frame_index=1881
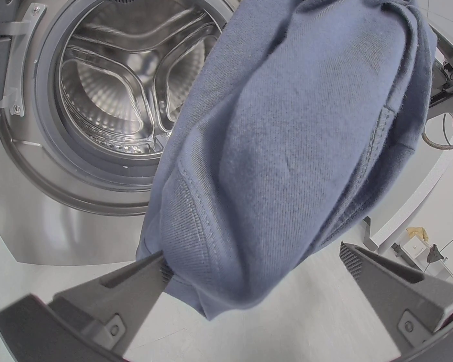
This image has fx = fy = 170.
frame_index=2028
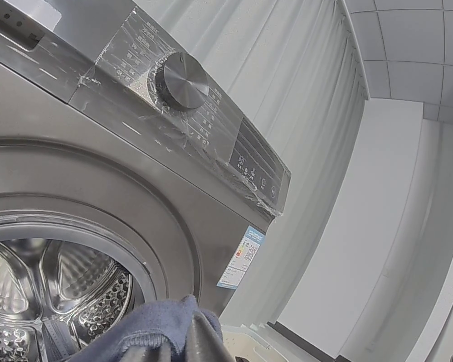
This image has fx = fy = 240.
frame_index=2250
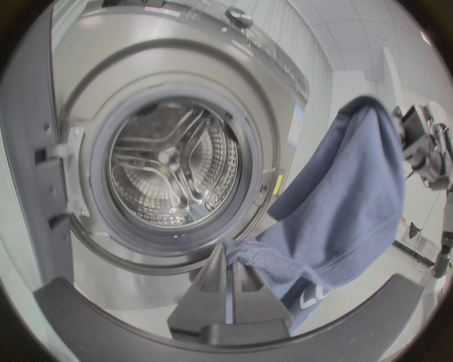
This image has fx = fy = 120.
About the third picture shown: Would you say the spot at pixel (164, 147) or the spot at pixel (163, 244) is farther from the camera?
the spot at pixel (164, 147)
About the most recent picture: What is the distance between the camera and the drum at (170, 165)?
roughly 44.5 centimeters
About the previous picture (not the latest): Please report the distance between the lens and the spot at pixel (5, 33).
roughly 10.9 centimeters
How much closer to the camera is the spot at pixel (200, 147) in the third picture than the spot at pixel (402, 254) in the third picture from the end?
91.3 centimeters
